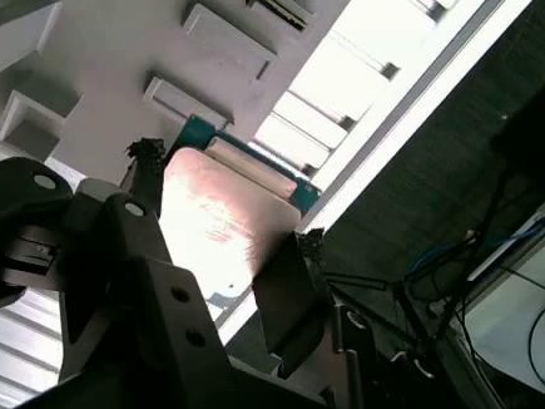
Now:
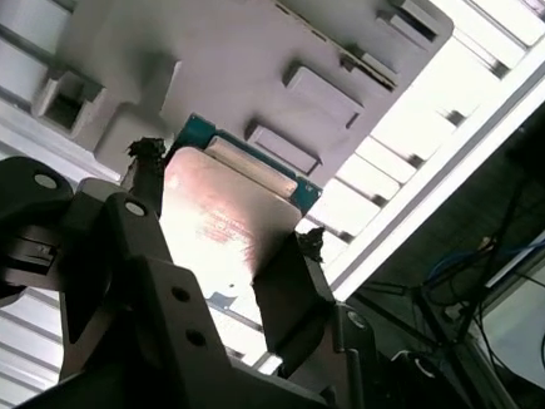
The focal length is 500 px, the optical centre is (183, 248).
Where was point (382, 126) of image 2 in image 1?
[304, 79]
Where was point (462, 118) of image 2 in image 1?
[395, 70]
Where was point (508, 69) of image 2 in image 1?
[444, 10]
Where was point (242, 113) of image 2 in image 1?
[139, 64]
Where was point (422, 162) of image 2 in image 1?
[354, 124]
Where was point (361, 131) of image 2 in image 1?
[278, 85]
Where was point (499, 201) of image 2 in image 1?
[483, 192]
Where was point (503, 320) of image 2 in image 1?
[487, 316]
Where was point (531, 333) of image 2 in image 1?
[517, 329]
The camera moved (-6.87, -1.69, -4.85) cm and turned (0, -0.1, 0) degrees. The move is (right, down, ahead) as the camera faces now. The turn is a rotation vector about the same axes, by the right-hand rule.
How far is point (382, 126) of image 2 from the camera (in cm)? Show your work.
Same point in image 1: (304, 79)
Lens distortion: small
Corrected for the turn = (304, 79) rotated by (0, 0.1, 0) degrees = (305, 79)
Disparity in x = 305 − 382 = -77 px
Pixels from centre = 305 − 183 = 122 px
Depth = (focal length × move right − pixels from centre × move ahead) ÷ disparity = (500 × (-6.87) − 122 × (-4.85)) ÷ (-77) = (-3435 − (-591.7)) ÷ (-77) = -2843.3 ÷ (-77) = 36.9 cm
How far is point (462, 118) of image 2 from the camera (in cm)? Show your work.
Same point in image 1: (395, 70)
Lens distortion: small
Corrected for the turn = (395, 70) rotated by (0, 0.1, 0) degrees = (396, 70)
Disparity in x = 396 − 462 = -66 px
Pixels from centre = 396 − 183 = 213 px
Depth = (focal length × move right − pixels from centre × move ahead) ÷ disparity = (500 × (-6.87) − 213 × (-4.85)) ÷ (-66) = (-3435 − (-1033.05)) ÷ (-66) = -2401.95 ÷ (-66) = 36.4 cm
